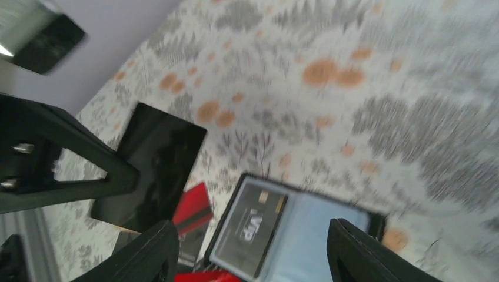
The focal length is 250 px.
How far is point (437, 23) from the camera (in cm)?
28.9
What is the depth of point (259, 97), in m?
0.356
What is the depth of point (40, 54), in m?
0.156
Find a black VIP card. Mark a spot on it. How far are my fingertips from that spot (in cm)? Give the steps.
Where the fingertips would meet: at (255, 232), depth ≈ 9.5 cm
Black VIP card: at (245, 239), depth ≈ 25.6 cm
Forward = object depth − fingertip depth = 25.6 − 9.5 = 16.1 cm
Right of the fingertips ≈ -0.8 cm
Down from the fingertips ≈ 6.4 cm
Distance = √(forward² + right² + down²) = √(16.1² + (-0.8)² + 6.4²) = 17.3 cm
